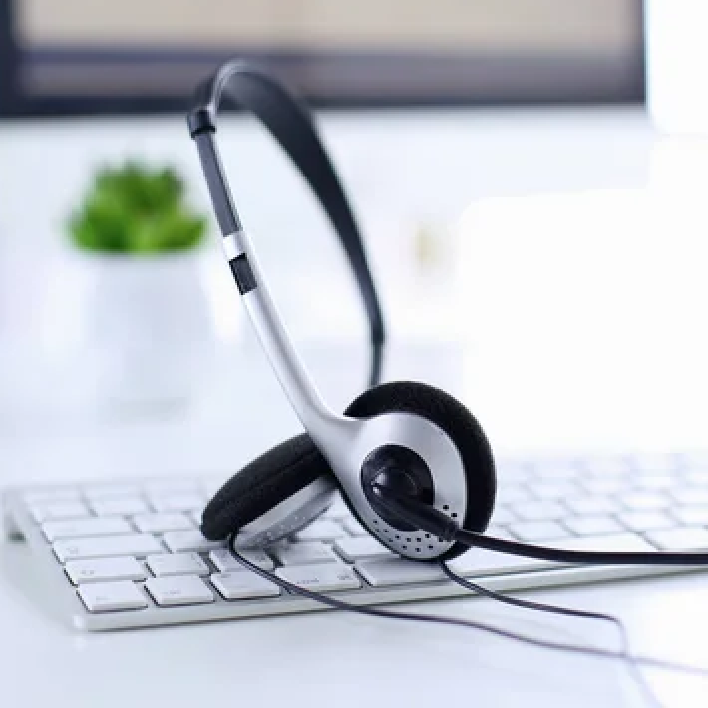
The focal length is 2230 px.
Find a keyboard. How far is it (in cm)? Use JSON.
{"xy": [338, 555], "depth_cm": 67.9}
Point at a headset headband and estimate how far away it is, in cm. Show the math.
Pixel: (304, 160)
Edge pixels: (220, 68), (375, 383)
Size in pixels = √((375 − 220)² + (383 − 68)²) = 351 px
Physical size ≈ 13.0 cm
Depth = focal length × physical size ÷ size in pixels = 2230 × 13.0 ÷ 351 = 82.6 cm
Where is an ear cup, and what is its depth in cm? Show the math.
Pixel: (453, 429)
Edge pixels: (393, 381), (493, 507)
Size in pixels = √((493 − 393)² + (507 − 381)²) = 161 px
Physical size ≈ 4.7 cm
Depth = focal length × physical size ÷ size in pixels = 2230 × 4.7 ÷ 161 = 65.1 cm
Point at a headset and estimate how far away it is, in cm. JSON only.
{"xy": [403, 419], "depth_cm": 64.9}
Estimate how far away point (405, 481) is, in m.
0.65
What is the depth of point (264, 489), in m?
0.67
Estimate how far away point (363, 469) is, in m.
0.65
